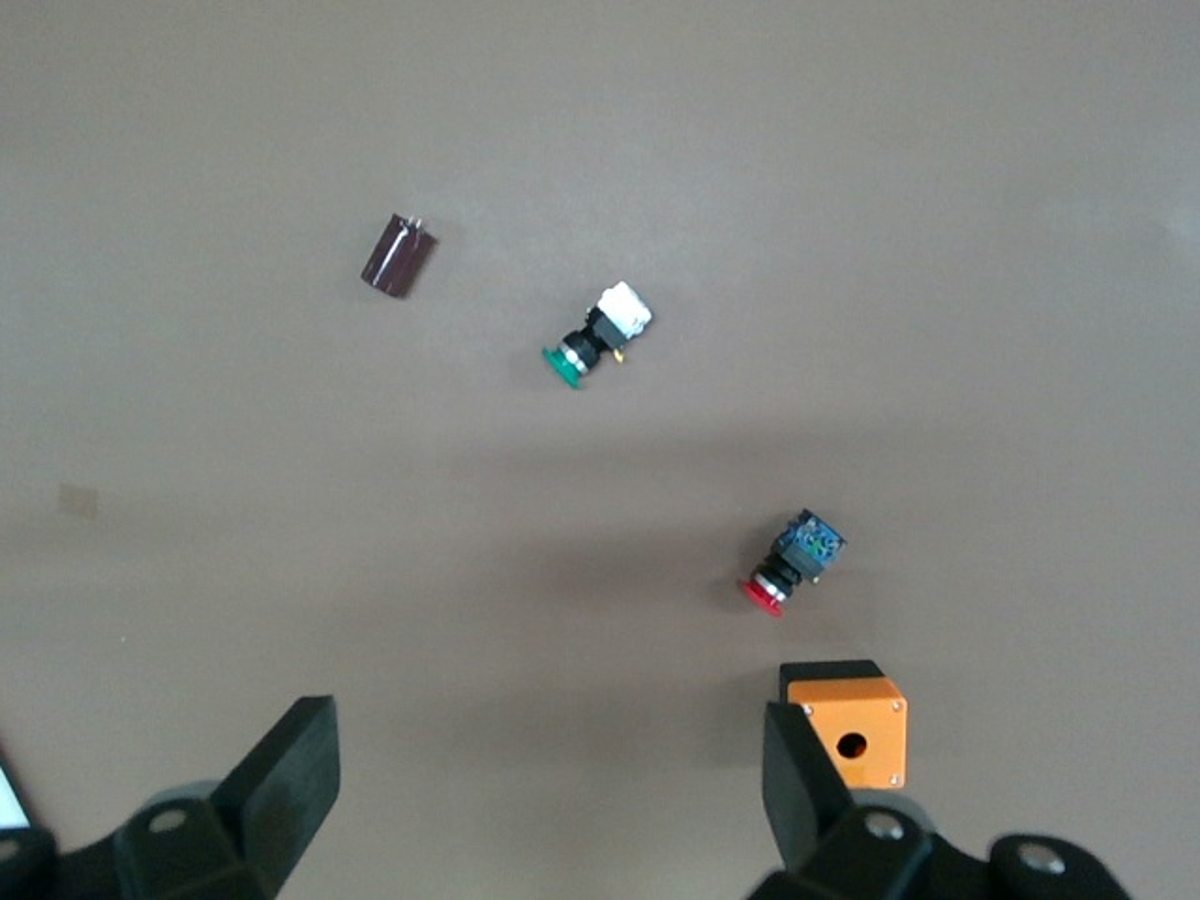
1. open gripper how much for the glossy maroon capacitor? Report lengths in meters.
0.032 metres.
2. How long is the glossy maroon capacitor from one end to the other? Report lengths in meters.
0.054 metres.
3. Range to the glossy maroon capacitor? Report lengths in meters.
0.499 metres.
